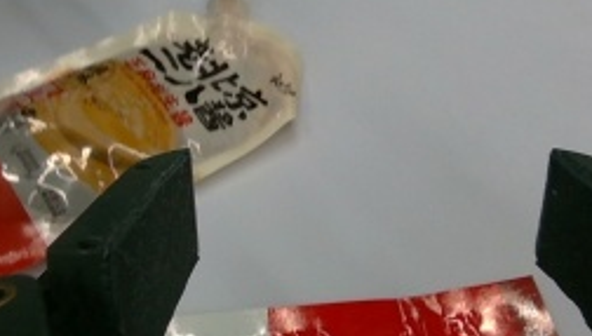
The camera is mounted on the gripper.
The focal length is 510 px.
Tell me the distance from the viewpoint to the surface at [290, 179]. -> Approx. 21.8 cm
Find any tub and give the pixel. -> Tub not found
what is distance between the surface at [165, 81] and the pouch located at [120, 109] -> Approx. 2.8 cm
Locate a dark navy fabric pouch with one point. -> Dark navy fabric pouch not visible
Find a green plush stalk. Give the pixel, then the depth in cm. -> Can't see any green plush stalk
